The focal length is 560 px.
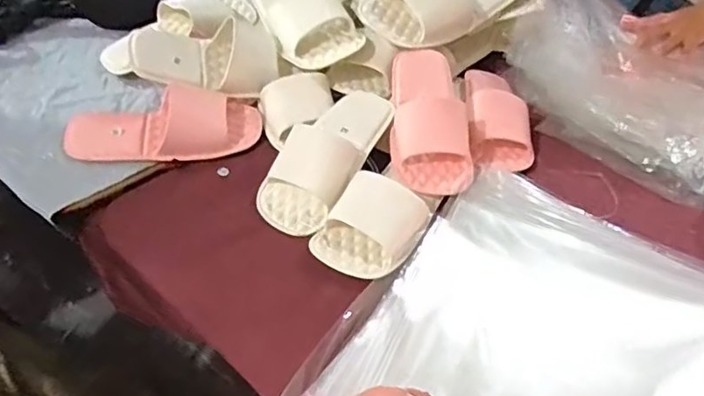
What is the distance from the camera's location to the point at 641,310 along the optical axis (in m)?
0.575

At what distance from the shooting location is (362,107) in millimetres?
748

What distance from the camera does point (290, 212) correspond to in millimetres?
651

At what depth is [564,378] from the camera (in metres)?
0.512

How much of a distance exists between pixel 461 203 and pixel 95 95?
0.535 meters

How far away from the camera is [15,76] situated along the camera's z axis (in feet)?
2.711

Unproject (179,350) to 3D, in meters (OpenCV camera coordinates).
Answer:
(-0.384, 0.343, 1.230)

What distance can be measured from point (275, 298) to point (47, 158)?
0.354 meters

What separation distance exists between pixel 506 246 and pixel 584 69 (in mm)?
326

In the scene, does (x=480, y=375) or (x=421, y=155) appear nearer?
(x=480, y=375)

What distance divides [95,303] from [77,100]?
0.742 m

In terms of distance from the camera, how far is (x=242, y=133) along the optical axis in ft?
2.466

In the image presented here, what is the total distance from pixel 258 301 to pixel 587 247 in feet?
1.240

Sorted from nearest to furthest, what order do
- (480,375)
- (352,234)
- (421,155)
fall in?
(480,375) < (352,234) < (421,155)

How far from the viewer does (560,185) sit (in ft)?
2.401

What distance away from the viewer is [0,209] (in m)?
1.638

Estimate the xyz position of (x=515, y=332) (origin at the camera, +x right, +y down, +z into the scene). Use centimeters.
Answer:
(16.4, 13.6, 54.3)

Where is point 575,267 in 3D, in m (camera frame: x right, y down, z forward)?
(0.252, 0.080, 0.613)

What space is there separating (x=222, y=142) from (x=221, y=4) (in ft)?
0.938

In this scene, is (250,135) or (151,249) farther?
(250,135)

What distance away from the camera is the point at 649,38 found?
1046 millimetres

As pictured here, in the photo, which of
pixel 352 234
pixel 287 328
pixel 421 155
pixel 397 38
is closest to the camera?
pixel 287 328

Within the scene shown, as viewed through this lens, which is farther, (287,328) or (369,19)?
(369,19)
